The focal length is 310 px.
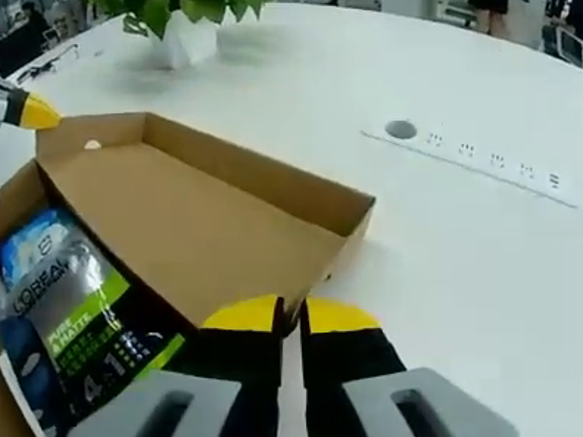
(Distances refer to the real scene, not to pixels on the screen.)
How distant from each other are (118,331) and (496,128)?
0.464m

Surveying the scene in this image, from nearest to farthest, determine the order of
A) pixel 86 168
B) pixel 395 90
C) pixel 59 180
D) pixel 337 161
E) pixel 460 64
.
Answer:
1. pixel 59 180
2. pixel 86 168
3. pixel 337 161
4. pixel 395 90
5. pixel 460 64

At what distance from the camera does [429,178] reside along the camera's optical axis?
0.989 ft

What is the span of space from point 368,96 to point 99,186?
0.369 meters

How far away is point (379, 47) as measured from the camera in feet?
1.782

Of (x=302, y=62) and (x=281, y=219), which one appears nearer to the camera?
(x=281, y=219)

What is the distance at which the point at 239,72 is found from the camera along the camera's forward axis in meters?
0.506

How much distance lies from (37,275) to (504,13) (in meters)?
2.849

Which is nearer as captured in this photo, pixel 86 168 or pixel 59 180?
pixel 59 180

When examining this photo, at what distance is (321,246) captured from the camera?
9.22 inches

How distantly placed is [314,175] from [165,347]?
16.9 cm

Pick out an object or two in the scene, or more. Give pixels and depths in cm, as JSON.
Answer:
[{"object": "power socket strip", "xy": [465, 156], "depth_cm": 31.6}, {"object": "green pack", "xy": [84, 308], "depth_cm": 15.8}]

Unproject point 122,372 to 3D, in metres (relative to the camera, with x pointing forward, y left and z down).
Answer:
(0.133, 0.087, 0.087)

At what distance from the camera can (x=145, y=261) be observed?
175 mm

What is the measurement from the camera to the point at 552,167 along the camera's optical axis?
287 mm

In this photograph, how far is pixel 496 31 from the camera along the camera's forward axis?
69.11 inches

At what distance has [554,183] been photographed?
272mm

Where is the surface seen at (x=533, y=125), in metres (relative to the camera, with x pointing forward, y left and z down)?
(0.343, -0.363, -0.118)
